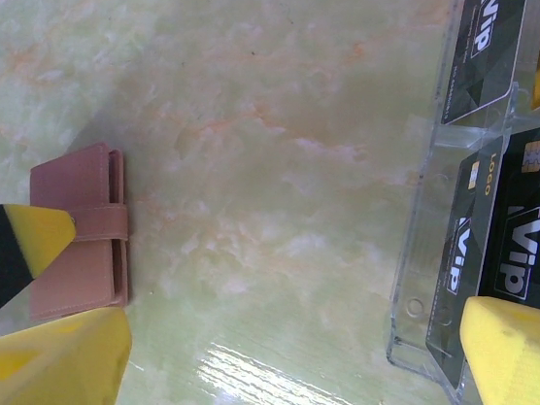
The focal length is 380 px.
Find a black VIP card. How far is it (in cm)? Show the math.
Pixel: (473, 200)
Edge pixels: (442, 368), (482, 148)
Span in pixels = √((482 − 442)² + (368 − 148)²) = 224 px
Real span ≈ 8.8 cm
Depth = focal length × real span / span in pixels = 380 × 8.8 / 224 = 14.9 cm
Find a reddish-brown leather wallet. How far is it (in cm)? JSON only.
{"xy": [83, 182], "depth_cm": 24.5}
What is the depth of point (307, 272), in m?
0.198
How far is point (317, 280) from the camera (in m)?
0.196
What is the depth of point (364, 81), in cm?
20.7
